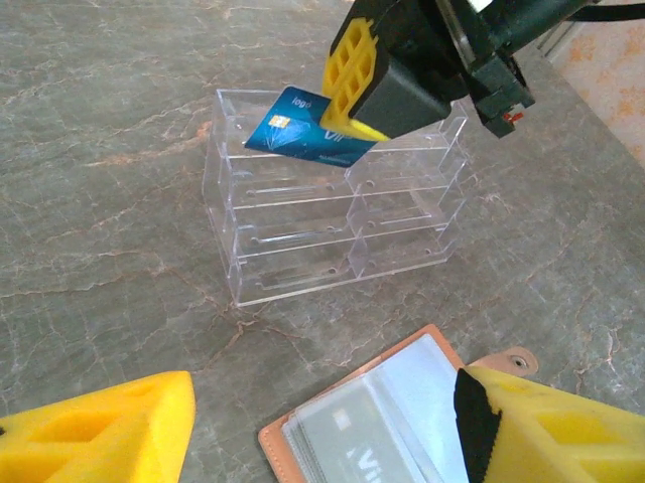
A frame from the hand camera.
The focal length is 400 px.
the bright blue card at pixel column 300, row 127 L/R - left
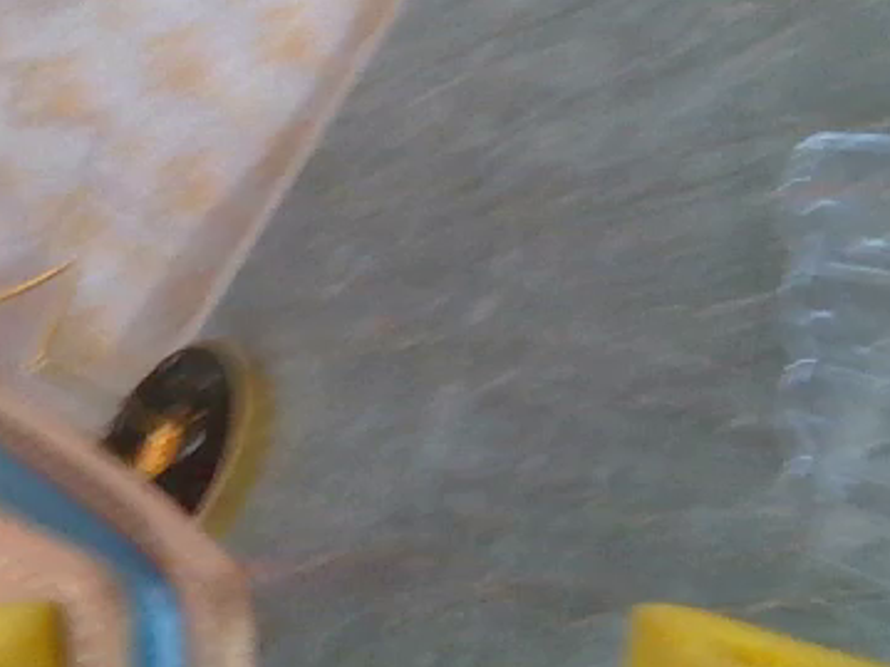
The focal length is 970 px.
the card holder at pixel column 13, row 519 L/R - left
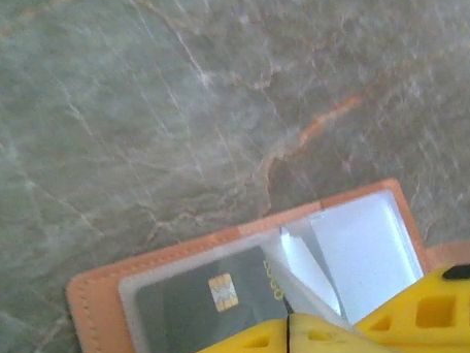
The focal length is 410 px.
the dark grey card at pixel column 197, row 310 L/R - left
